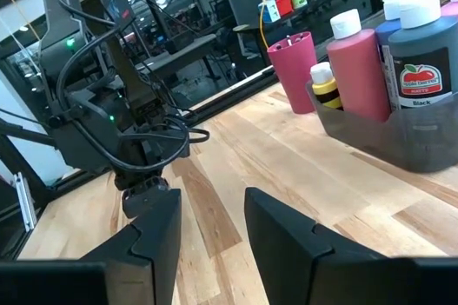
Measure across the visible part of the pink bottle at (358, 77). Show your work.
True size ≈ 12.3 cm
Endpoints: (345, 12), (366, 117)
Size in pixels = √((366 - 345)² + (117 - 12)²) = 107 px
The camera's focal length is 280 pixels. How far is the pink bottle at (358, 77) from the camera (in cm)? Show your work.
Depth = focal length × true size / size in pixels = 280 × 12.3 / 107 = 32.2 cm
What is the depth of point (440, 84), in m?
0.252
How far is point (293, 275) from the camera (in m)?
0.067
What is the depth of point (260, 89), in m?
0.764
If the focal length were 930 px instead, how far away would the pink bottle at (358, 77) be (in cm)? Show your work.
Depth = focal length × true size / size in pixels = 930 × 12.3 / 107 = 106.9 cm
